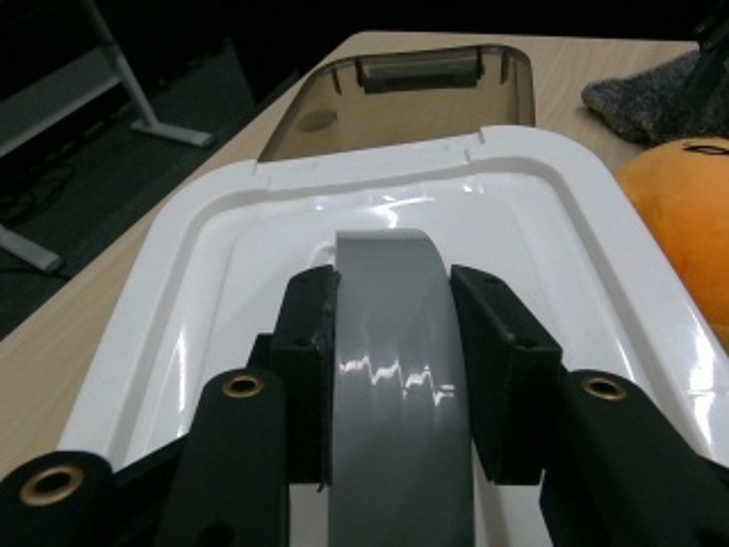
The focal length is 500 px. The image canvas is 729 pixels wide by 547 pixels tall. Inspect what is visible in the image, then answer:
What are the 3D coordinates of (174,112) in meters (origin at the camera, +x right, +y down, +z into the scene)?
(-0.880, -0.742, 2.252)

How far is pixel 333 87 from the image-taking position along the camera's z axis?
0.397 metres

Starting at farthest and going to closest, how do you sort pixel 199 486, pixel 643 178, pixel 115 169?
pixel 115 169 > pixel 643 178 > pixel 199 486

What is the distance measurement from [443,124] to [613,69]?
0.275 meters

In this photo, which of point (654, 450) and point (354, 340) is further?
point (354, 340)

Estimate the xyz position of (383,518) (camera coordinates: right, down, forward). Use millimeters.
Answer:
(3, 39, 78)

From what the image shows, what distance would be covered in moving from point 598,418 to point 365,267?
56 millimetres

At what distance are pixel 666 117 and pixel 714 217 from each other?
219mm

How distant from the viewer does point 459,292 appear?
0.098 m

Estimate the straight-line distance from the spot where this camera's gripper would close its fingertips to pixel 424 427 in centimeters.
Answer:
3.6

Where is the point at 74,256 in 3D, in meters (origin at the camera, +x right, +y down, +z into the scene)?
(-0.987, -0.058, 1.642)

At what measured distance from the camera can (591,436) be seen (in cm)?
6.2

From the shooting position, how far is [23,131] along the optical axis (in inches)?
69.35

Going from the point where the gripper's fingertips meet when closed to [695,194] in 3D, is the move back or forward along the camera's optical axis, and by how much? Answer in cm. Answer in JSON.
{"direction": "forward", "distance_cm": 14.5}

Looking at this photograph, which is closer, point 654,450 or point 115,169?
point 654,450

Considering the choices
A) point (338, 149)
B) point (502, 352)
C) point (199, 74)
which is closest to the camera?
point (502, 352)

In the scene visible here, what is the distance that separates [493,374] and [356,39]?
0.758 metres

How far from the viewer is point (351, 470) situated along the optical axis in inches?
3.12

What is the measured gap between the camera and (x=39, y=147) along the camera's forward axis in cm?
209.6

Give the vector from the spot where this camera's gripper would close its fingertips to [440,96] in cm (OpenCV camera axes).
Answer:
(5.4, -14.8, 28.2)

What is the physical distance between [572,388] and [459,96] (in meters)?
0.358

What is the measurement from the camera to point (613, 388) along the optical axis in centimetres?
7.2

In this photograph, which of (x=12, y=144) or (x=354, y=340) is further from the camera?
(x=12, y=144)

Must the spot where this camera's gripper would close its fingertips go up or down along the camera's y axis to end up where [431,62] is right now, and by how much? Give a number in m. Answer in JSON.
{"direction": "up", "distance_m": 0.169}

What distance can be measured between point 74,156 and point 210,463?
2.506 m

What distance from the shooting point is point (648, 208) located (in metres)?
0.271

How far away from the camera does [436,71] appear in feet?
1.258
